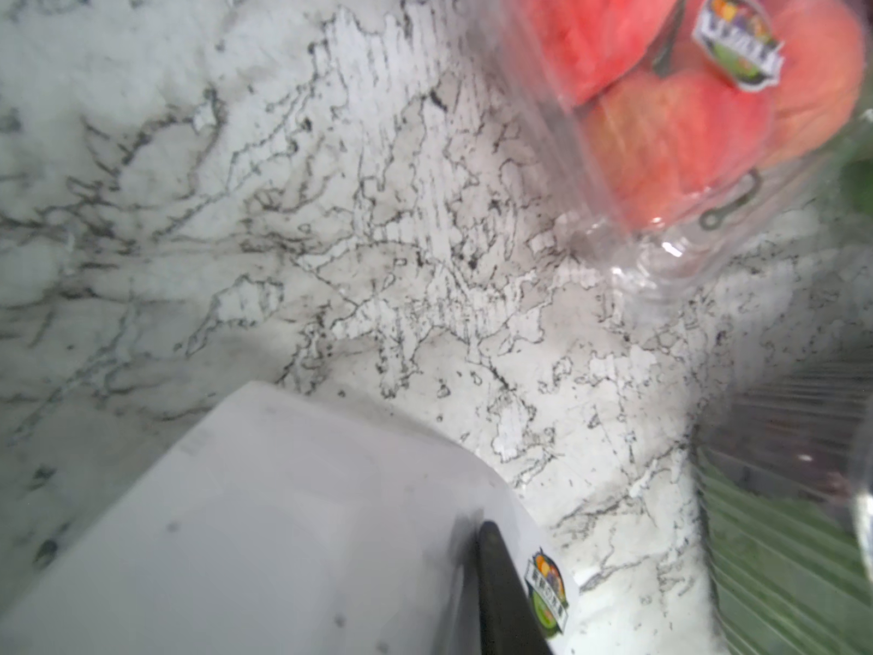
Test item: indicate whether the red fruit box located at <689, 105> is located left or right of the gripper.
Right.
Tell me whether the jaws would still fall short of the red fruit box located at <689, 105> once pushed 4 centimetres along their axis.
No.
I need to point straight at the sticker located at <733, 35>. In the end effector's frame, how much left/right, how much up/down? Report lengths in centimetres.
The alignment correction needed for the sticker located at <733, 35> in the gripper frame is 6.2 centimetres to the right and 10.6 centimetres up.
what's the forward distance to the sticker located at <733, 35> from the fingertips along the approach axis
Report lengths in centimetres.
Looks like 3.5 centimetres.
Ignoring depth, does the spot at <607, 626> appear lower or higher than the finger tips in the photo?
The spot at <607, 626> is lower in the photo.
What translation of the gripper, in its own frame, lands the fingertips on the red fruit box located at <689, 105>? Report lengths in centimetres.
It's 5.3 centimetres to the right, 9.4 centimetres up and 2.9 centimetres forward.
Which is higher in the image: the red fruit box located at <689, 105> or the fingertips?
The red fruit box located at <689, 105> is higher in the image.
